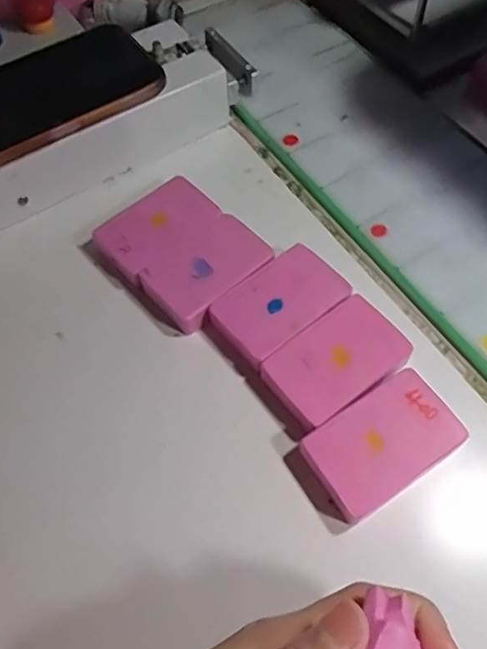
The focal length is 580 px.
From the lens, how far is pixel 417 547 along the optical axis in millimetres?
712

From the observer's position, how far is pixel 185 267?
0.330 m

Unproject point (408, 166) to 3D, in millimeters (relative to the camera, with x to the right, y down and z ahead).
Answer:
(111, -106, 381)

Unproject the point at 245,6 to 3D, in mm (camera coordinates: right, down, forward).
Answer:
(2, -276, 492)

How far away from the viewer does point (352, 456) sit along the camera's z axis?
0.274 m

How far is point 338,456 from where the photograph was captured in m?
0.275

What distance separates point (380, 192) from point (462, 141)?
0.089 m

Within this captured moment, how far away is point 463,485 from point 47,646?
55.8 centimetres

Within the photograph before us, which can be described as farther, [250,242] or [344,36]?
[344,36]

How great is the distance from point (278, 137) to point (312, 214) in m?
0.064

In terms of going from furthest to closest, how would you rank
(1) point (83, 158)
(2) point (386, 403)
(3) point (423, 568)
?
(3) point (423, 568) > (1) point (83, 158) > (2) point (386, 403)

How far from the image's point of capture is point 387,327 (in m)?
0.309

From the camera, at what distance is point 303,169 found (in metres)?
0.381

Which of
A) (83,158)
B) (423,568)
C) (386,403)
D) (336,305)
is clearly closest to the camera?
(386,403)

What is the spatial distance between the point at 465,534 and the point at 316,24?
0.587m

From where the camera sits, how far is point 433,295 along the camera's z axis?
326 mm

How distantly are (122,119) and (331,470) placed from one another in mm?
245

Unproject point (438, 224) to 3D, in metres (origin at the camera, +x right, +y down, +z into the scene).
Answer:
(0.121, -0.062, 0.350)

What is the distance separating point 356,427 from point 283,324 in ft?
0.218

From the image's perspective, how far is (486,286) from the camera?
32.6 cm

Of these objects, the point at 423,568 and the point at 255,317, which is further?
the point at 423,568

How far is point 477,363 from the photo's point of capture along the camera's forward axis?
0.307 m

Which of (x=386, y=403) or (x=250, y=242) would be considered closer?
(x=386, y=403)
